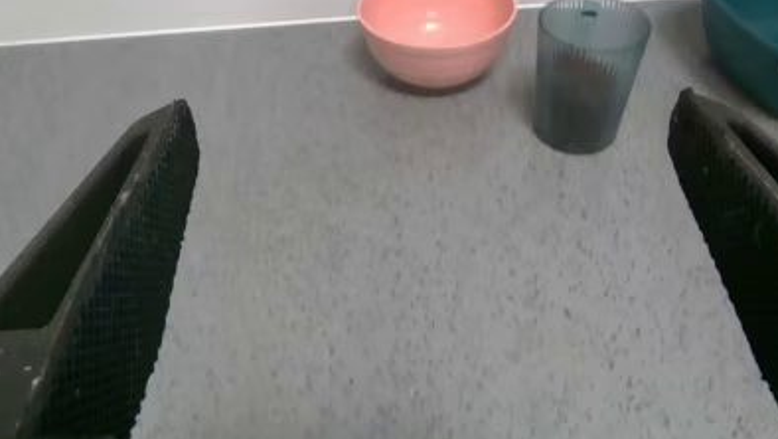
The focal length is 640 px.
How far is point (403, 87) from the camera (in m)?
0.624
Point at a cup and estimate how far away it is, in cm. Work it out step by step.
Pixel: (589, 72)
Opposite edges: (536, 71), (635, 77)
Size in pixels = √((635 − 536)² + (77 − 71)²) = 99 px
Real size ≈ 7.4 cm
Depth = focal length × real size / size in pixels = 640 × 7.4 / 99 = 47.8 cm
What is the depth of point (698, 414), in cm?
35.9
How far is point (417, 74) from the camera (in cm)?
57.7
